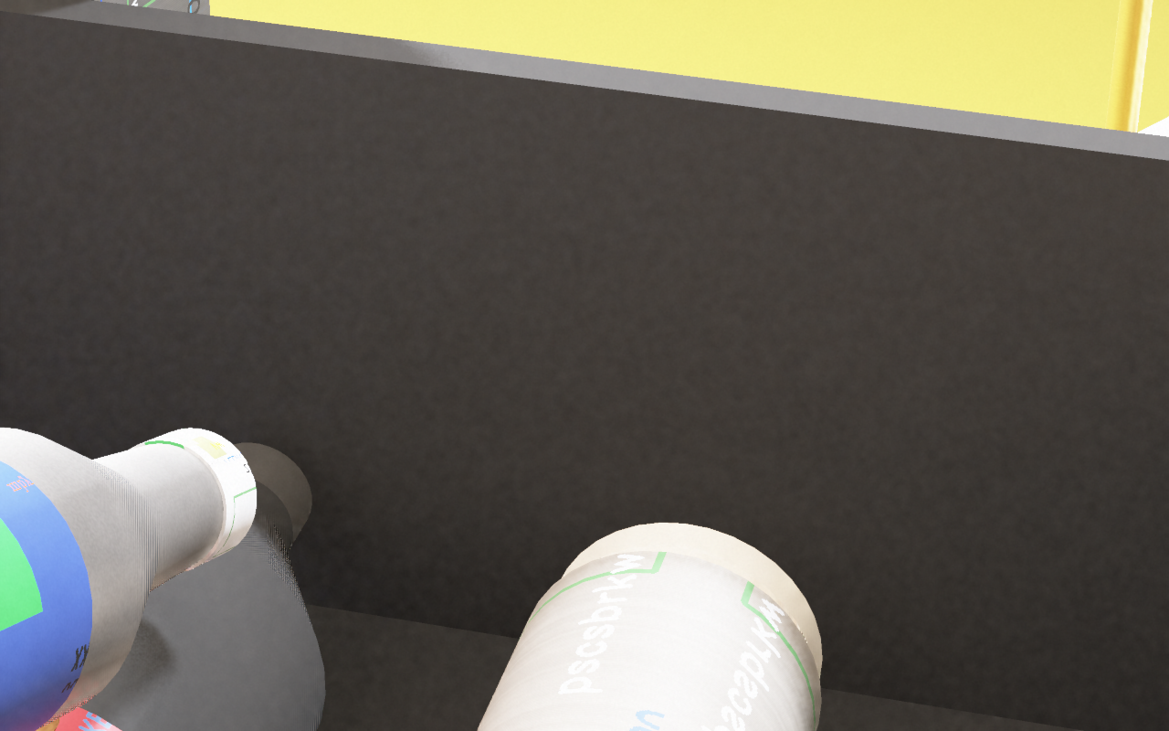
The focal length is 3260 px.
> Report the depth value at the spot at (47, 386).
88.1 centimetres.
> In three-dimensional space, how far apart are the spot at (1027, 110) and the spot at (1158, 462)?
206.3 centimetres.
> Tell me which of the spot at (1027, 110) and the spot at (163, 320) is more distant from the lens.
The spot at (1027, 110).
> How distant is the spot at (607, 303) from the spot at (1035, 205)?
11.3 centimetres.
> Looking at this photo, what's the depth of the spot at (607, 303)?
82.6 centimetres.
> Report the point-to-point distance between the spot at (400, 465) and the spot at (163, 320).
7.4 centimetres.
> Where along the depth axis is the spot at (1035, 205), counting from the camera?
78.4 centimetres.
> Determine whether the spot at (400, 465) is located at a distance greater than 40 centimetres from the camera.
Yes.
